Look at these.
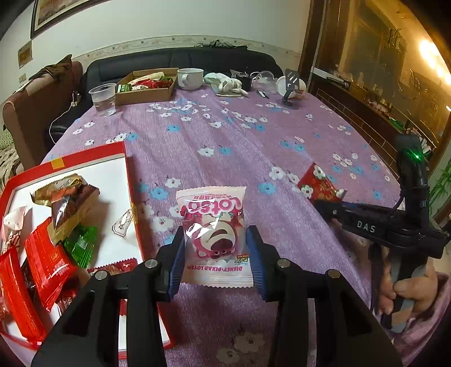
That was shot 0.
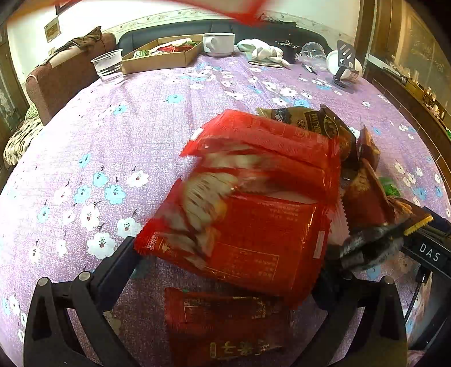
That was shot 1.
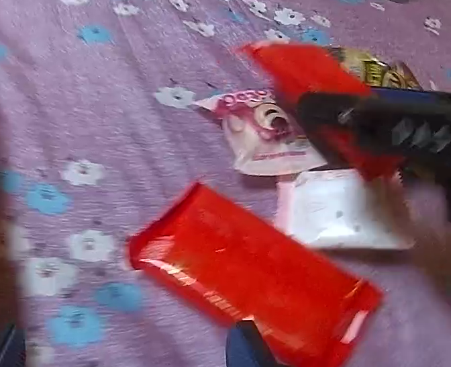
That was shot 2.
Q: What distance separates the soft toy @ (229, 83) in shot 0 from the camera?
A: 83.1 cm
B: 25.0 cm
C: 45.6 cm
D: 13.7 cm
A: C
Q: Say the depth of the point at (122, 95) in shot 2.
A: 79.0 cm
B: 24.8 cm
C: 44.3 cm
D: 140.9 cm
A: B
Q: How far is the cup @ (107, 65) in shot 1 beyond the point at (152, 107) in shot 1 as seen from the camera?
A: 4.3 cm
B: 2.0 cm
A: A
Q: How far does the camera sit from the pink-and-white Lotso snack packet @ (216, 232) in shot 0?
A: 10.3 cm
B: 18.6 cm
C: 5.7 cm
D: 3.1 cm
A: A
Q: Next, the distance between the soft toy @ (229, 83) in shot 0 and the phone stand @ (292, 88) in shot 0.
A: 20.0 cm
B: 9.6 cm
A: A
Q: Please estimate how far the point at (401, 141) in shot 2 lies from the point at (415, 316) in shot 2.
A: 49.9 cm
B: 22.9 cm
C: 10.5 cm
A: C
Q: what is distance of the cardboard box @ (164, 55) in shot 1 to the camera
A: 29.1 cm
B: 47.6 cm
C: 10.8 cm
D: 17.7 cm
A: A
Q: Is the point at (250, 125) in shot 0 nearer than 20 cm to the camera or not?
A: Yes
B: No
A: B
